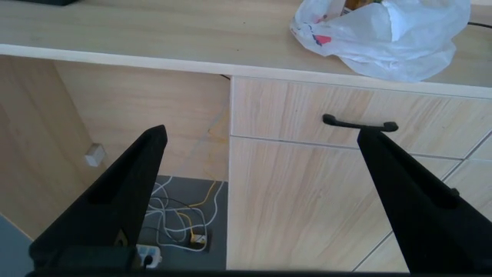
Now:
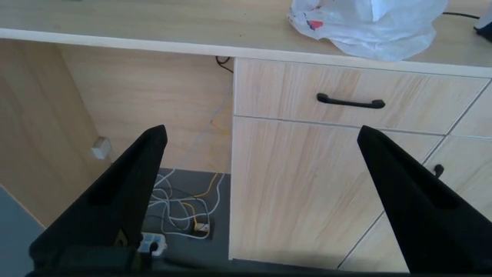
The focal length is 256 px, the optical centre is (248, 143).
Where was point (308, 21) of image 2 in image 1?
[314, 36]
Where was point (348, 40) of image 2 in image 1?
[360, 58]
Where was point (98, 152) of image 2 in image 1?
[91, 159]
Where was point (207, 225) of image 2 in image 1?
[204, 237]
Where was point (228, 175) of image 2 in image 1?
[226, 184]
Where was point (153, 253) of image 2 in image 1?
[147, 266]
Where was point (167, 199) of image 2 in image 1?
[163, 209]
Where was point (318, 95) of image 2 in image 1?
[324, 116]
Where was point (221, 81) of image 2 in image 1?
[220, 89]
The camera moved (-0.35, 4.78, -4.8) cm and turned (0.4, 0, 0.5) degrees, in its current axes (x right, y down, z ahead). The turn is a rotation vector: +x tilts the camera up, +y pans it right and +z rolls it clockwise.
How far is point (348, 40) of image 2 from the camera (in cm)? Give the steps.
Match in image 1: (360, 58)
Lens distortion: small
Without the rotation = (360, 58) rotated by (-0.4, 0, -0.5) degrees = (359, 59)
Shift in y = 59 - 40 = 19 px
Pixels from centre = 59 - 143 = -84 px
Depth = (focal length * move down - pixels from centre * move ahead) / shift = (256 * 4.78 - (-84) * (-4.8)) / 19 = (1223.68 - 403.2) / 19 = 820.48 / 19 = 43.2 cm
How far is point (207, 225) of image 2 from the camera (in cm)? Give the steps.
Match in image 1: (204, 237)
Lens distortion: small
Without the rotation = (204, 237) rotated by (-0.4, 0, -0.5) degrees = (205, 239)
Shift in y = 239 - 225 = 14 px
Pixels from centre = 239 - 143 = 96 px
Depth = (focal length * move down - pixels from centre * move ahead) / shift = (256 * 4.78 - 96 * (-4.8)) / 14 = (1223.68 - (-460.8)) / 14 = 1684.48 / 14 = 120.3 cm
